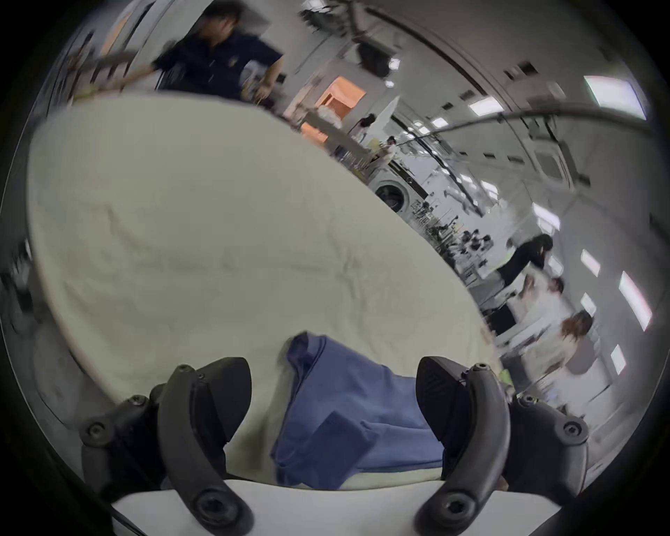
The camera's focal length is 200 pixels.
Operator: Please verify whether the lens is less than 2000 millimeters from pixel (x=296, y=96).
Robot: No.
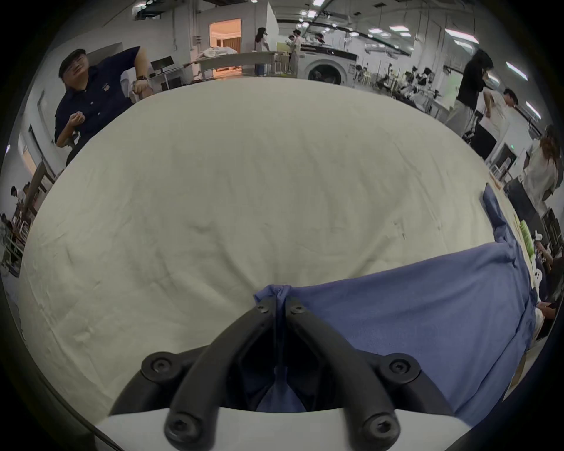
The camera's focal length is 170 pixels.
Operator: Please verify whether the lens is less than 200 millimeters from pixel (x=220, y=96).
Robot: No.
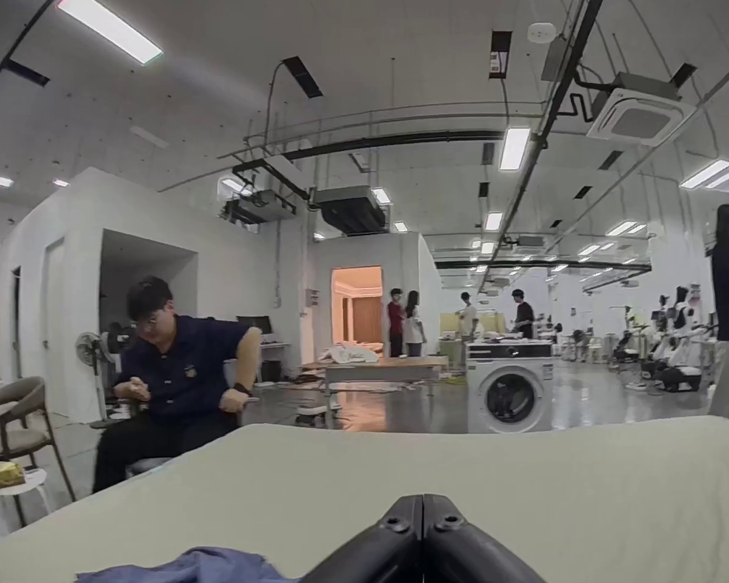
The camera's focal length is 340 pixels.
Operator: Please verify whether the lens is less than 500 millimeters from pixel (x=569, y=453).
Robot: No.
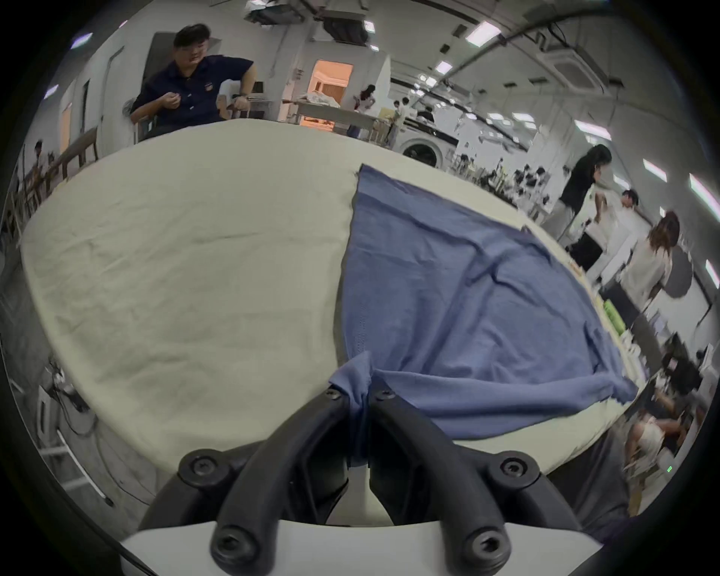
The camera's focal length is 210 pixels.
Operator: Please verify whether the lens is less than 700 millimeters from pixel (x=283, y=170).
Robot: Yes.
